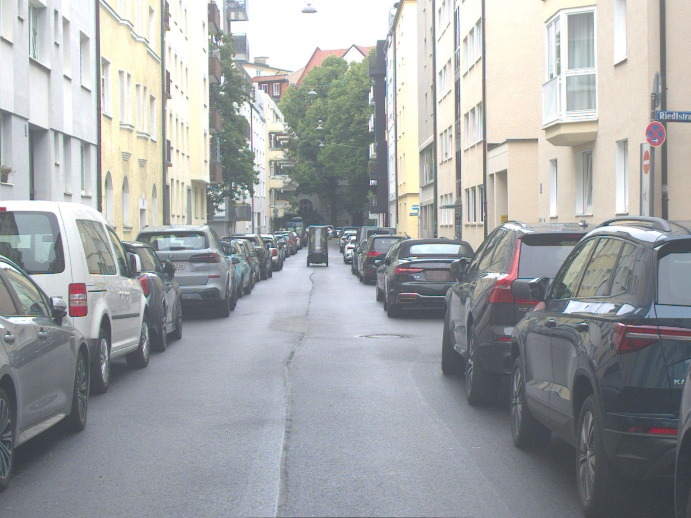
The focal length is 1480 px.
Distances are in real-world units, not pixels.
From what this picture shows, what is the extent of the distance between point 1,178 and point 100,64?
12904mm

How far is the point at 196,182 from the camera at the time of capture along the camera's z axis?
67571 millimetres

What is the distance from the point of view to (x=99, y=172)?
39454 millimetres

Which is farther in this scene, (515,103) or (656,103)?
(515,103)

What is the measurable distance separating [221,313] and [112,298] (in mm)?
13009

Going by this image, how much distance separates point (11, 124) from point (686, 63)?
1244 centimetres

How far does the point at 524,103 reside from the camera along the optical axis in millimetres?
47350

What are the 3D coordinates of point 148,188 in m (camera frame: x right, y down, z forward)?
(-6.55, -2.33, 49.33)

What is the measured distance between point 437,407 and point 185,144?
166 ft

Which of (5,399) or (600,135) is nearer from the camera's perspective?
(5,399)

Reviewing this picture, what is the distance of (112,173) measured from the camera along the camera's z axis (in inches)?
1594

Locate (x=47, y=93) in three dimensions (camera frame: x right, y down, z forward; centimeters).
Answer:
(-637, -352, 3156)

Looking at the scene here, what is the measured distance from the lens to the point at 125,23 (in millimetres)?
44264

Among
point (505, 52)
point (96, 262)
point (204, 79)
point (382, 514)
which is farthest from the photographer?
point (204, 79)

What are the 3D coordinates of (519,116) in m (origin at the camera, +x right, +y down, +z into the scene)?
(5.58, -4.52, 47.36)

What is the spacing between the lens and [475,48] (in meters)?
55.6

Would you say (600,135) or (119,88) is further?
(119,88)

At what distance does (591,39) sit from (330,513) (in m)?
23.6

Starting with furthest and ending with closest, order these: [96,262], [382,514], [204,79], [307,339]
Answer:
[204,79]
[307,339]
[96,262]
[382,514]

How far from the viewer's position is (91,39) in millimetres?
37292

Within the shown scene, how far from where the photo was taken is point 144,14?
4746 centimetres

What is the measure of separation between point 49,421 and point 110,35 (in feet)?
104

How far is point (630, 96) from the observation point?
27.7 meters
